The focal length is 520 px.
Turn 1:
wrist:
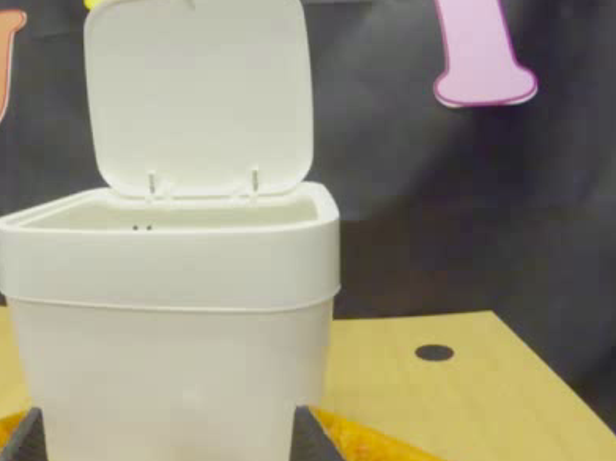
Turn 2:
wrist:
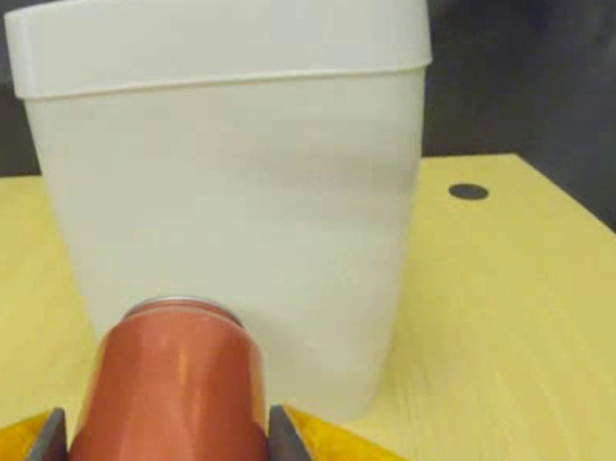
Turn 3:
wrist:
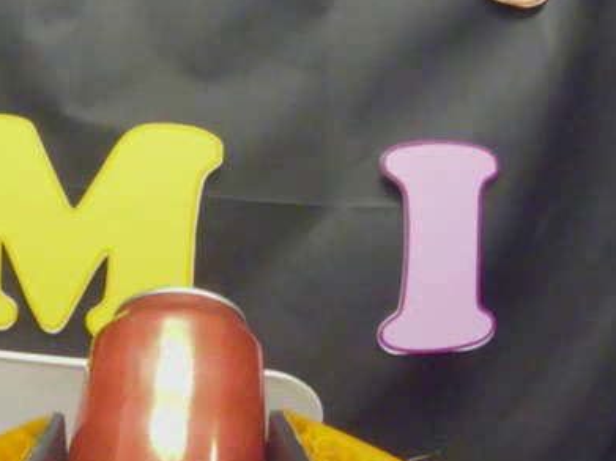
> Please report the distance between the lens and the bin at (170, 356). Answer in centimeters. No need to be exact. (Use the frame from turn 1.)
25 centimetres
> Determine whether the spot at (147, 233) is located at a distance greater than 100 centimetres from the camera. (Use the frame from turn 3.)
No
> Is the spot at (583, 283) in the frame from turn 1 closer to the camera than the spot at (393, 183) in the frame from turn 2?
No
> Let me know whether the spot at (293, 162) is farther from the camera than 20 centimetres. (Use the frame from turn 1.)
Yes
